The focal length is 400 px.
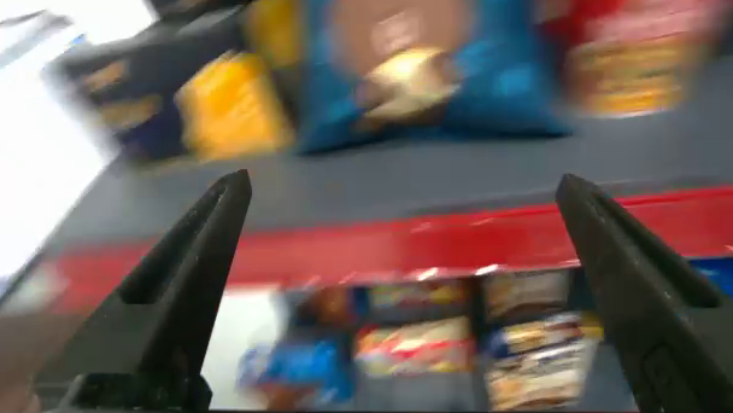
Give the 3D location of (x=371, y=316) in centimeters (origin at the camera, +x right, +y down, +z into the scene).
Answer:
(1.0, 18.7, 66.7)

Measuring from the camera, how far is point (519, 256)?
0.804 ft

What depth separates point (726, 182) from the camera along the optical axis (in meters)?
0.217

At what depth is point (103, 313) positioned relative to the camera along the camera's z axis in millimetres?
75

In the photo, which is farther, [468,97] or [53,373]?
[468,97]

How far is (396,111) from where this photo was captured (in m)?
0.265

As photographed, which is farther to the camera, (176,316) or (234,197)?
(234,197)

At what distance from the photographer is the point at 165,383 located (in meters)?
0.074

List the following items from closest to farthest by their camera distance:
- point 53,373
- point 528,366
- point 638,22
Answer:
point 53,373
point 638,22
point 528,366

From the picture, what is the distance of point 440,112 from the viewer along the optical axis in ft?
0.861

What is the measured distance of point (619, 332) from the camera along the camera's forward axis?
9.3 centimetres

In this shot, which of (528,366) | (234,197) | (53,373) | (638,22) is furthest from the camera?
(528,366)

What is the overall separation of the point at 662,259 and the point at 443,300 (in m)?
0.595

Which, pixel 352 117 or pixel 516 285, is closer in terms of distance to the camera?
pixel 352 117

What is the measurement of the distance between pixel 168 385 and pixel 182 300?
1.6 cm

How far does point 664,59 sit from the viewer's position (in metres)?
0.229

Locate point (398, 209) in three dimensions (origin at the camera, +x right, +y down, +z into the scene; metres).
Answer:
(0.021, 0.002, 0.257)

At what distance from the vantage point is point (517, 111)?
0.814 feet

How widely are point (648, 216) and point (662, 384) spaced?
0.605ft

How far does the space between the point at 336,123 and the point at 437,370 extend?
1.513 feet

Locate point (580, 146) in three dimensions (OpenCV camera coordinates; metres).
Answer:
(0.140, -0.039, 0.254)

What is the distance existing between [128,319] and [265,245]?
0.669 ft
